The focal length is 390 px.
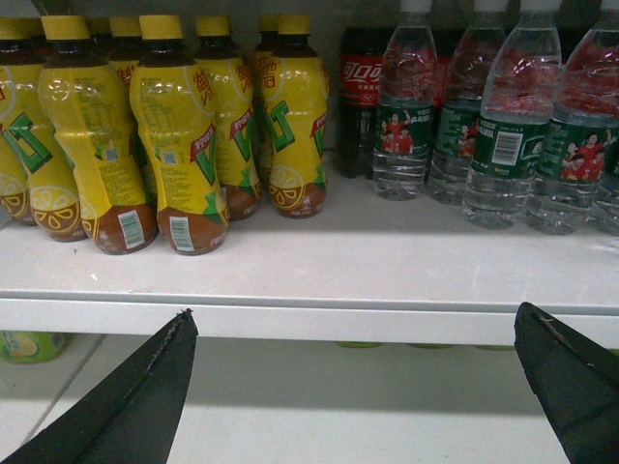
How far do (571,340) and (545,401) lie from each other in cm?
1.8

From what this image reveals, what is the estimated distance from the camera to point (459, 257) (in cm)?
37.5

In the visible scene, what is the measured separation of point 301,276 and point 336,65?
0.334 meters

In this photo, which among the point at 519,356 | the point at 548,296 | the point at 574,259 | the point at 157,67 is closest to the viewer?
the point at 519,356

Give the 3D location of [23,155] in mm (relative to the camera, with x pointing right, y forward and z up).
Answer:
(-265, 351, 80)

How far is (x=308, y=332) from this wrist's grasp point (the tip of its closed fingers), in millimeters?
229

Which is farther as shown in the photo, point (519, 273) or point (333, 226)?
point (333, 226)

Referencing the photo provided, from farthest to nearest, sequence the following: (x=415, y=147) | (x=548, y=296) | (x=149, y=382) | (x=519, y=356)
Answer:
(x=415, y=147) > (x=548, y=296) > (x=519, y=356) > (x=149, y=382)

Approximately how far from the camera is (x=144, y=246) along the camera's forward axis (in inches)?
15.16

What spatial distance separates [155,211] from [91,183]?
63mm

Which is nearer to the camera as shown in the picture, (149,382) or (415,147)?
(149,382)

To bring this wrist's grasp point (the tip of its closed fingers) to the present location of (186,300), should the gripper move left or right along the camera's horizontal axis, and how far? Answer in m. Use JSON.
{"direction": "left", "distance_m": 0.118}

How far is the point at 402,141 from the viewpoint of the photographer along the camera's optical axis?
0.443 meters

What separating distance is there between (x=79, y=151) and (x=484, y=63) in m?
0.388

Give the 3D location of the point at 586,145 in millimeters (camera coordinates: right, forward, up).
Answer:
(251, 357, 91)

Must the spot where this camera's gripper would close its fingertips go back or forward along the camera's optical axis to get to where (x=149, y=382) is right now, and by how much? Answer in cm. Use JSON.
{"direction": "back", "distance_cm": 2.6}

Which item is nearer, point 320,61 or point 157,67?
point 157,67

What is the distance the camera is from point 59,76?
11.78 inches

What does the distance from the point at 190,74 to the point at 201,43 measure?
0.243 feet

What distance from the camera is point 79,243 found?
39.7 cm

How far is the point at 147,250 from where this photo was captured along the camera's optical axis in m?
0.383

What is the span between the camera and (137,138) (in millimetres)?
358

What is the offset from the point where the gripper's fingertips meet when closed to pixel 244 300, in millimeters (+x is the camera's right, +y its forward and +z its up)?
(-69, 225, -25)

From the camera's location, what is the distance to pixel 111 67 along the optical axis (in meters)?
0.323

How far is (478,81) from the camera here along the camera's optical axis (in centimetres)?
39.9

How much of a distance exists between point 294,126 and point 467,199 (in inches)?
8.08

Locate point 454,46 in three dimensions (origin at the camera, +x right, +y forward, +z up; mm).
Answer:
(151, 424, 216)
